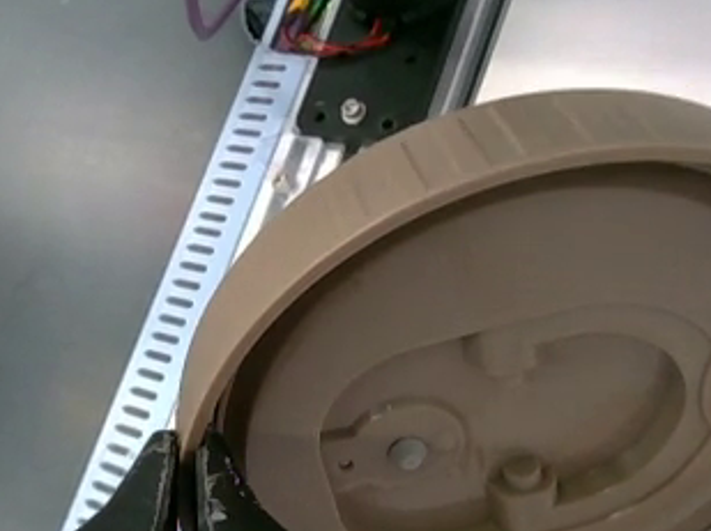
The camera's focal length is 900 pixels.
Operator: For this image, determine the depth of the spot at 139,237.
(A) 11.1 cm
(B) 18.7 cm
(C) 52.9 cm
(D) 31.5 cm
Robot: (C)
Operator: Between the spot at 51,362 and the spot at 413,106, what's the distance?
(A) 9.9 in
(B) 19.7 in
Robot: (A)
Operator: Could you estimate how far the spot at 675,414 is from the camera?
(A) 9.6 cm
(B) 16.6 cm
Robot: (B)
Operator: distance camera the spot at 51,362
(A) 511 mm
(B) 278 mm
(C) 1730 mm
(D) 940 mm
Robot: (A)
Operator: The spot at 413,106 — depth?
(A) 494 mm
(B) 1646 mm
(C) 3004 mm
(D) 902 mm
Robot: (A)
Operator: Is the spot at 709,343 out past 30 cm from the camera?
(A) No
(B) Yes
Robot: (A)
